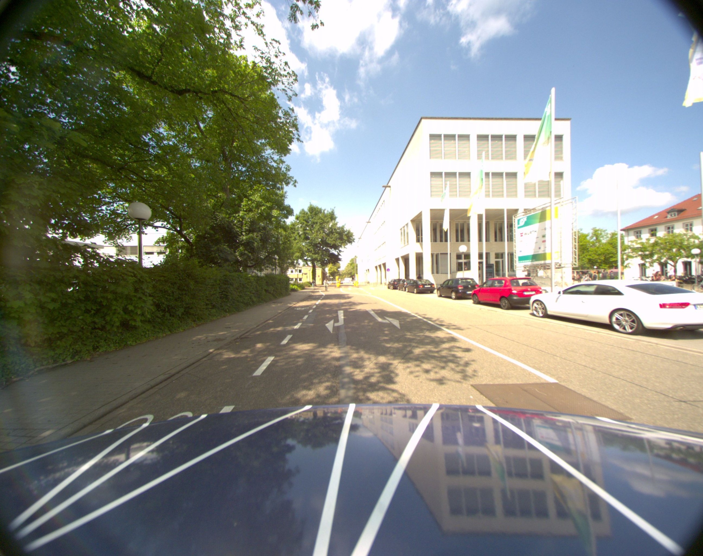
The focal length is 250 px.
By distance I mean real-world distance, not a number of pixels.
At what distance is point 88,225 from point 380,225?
52938 mm

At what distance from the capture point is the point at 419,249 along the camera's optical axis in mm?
32560

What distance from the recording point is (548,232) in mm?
13559

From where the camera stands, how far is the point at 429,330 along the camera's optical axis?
25.0 feet

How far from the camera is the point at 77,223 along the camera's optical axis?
5182mm

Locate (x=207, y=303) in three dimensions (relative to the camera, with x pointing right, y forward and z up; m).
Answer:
(-6.00, 10.18, -0.94)

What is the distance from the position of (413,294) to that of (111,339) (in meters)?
21.0

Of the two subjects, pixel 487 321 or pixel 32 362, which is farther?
pixel 487 321

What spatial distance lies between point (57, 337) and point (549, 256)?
18738 millimetres

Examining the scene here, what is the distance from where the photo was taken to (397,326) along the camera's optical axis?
830 centimetres

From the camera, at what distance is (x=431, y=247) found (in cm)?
3265

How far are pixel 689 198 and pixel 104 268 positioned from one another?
3347 inches

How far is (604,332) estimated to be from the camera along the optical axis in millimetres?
7165

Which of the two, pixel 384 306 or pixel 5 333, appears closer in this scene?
pixel 5 333

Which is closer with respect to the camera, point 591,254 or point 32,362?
point 32,362

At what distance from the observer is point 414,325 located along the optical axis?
842cm

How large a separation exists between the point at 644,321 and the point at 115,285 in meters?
12.4

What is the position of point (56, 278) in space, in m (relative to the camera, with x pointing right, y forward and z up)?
(-5.50, 4.57, 0.05)

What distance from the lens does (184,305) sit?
796 centimetres

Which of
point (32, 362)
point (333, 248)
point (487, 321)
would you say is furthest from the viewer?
point (333, 248)

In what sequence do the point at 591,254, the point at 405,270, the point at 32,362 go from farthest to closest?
1. the point at 591,254
2. the point at 405,270
3. the point at 32,362

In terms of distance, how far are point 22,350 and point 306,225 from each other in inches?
1927

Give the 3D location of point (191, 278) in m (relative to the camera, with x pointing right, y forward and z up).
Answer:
(-5.49, 8.40, 0.08)
